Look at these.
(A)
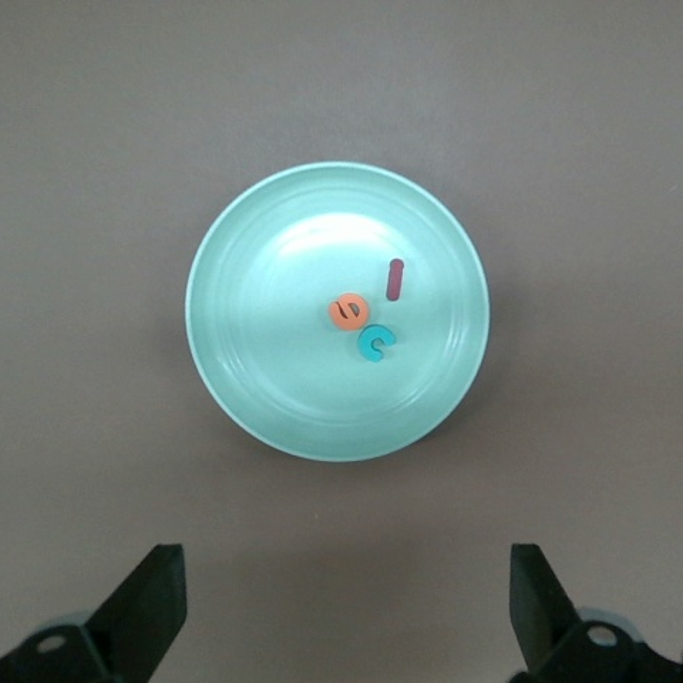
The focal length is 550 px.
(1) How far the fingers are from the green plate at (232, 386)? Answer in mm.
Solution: 234 mm
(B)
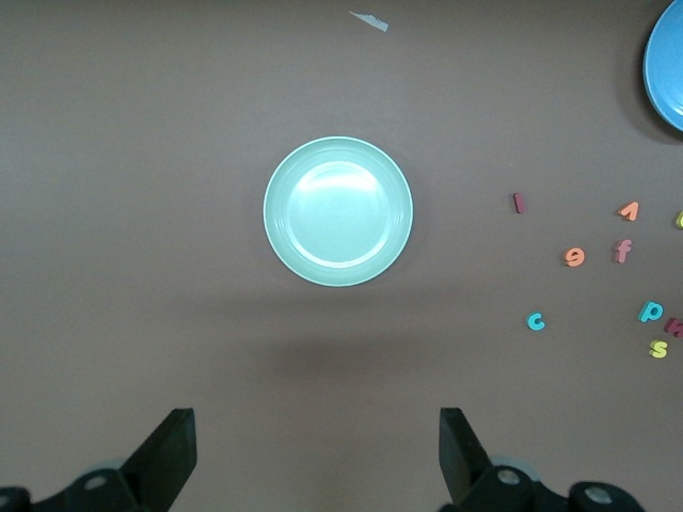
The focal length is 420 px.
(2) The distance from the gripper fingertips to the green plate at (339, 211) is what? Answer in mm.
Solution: 422 mm
